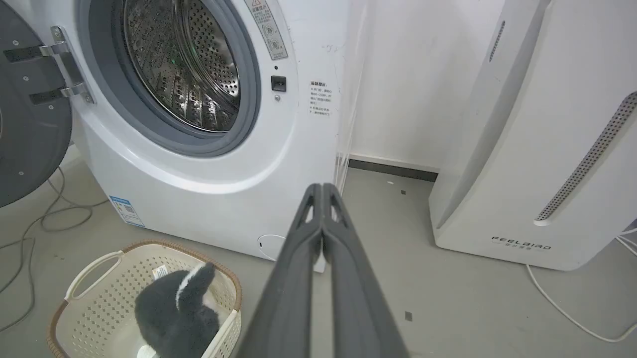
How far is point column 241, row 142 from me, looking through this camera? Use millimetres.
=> 454
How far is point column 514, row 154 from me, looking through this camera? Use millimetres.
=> 476
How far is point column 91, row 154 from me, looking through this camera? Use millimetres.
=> 553
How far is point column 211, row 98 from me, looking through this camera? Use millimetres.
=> 561
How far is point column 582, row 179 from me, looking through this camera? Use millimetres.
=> 472
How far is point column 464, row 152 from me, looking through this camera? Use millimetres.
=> 590
